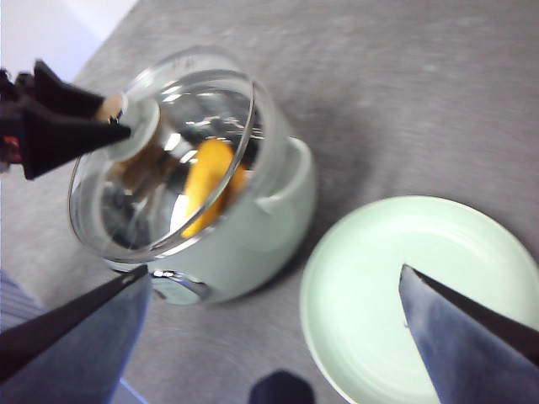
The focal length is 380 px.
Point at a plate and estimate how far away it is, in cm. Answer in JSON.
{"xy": [360, 341], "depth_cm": 35.3}
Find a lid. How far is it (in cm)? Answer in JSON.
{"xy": [156, 189], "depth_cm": 47.0}
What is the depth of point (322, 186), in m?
0.464
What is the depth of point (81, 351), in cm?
8.7
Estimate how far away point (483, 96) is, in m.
0.431
